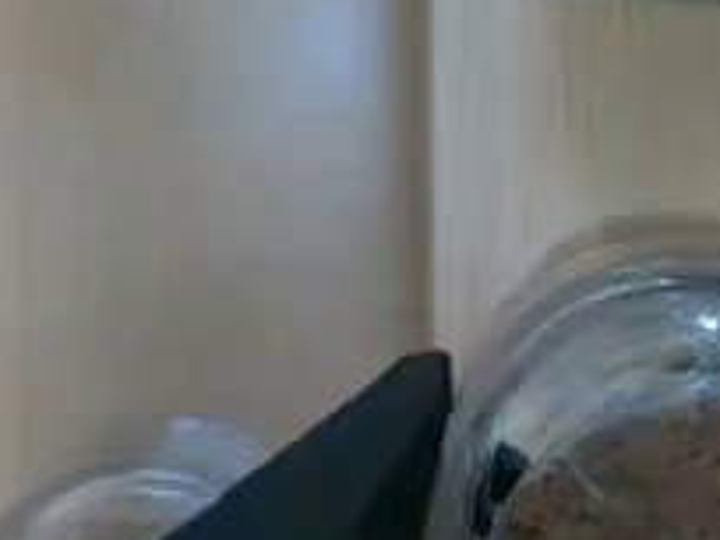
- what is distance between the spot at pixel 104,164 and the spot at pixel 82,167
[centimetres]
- 0.3 cm
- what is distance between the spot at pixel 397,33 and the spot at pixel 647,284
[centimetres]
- 12.1 cm
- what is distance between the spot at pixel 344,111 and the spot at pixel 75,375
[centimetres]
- 5.9 cm
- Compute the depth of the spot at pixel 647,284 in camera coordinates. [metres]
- 0.081 m
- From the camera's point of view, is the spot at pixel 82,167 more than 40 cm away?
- No
